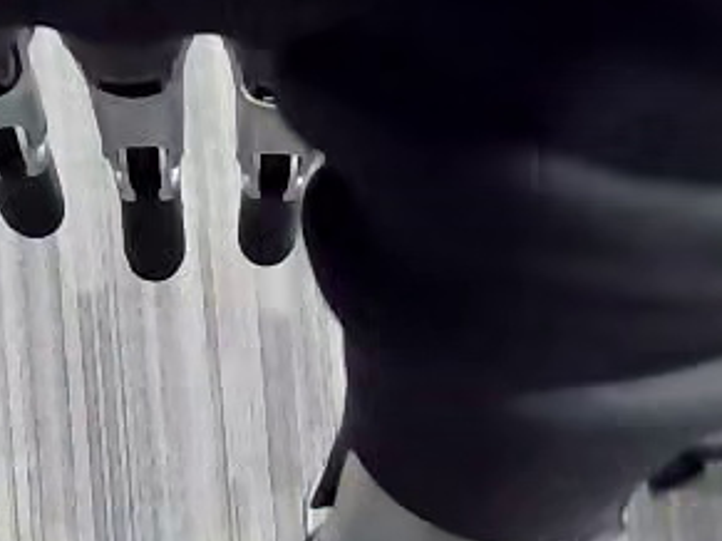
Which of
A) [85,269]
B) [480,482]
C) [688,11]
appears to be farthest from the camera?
[85,269]

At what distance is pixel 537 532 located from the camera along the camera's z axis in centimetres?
12.0

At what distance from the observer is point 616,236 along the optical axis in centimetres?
7.8

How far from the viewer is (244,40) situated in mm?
79

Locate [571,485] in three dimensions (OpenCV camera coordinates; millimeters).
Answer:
(30, 31, 110)

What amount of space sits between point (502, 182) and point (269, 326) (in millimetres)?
633

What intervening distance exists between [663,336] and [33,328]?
0.566 metres

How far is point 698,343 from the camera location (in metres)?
0.091

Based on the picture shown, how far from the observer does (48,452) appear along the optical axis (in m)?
0.562

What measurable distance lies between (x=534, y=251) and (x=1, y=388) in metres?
0.563

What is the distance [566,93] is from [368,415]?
0.061 m

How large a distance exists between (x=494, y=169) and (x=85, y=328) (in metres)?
0.577

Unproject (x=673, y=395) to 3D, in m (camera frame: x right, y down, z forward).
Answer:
(0.038, 0.016, 0.098)

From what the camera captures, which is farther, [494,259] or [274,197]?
[274,197]

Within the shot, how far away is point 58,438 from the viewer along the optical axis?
56.9 cm

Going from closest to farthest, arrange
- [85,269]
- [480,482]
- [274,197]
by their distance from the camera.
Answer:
[480,482], [274,197], [85,269]

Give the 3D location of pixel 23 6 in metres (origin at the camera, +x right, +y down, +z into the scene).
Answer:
(-0.039, -0.030, 0.086)

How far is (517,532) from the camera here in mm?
119

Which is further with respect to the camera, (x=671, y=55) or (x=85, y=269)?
(x=85, y=269)

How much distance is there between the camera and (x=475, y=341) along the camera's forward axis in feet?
0.297

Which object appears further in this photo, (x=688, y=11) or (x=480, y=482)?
(x=480, y=482)

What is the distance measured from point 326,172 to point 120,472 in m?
0.566

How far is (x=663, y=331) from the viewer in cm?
8.8
